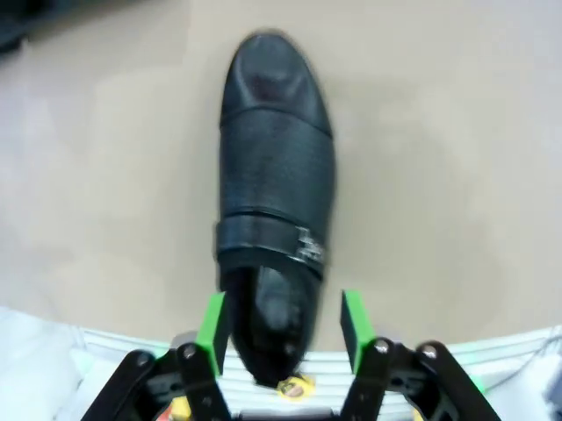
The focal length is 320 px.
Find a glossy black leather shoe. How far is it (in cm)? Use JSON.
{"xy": [277, 157], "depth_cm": 21.6}
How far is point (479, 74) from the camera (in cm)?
22.1
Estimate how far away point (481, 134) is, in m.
0.237
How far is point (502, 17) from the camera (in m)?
0.198
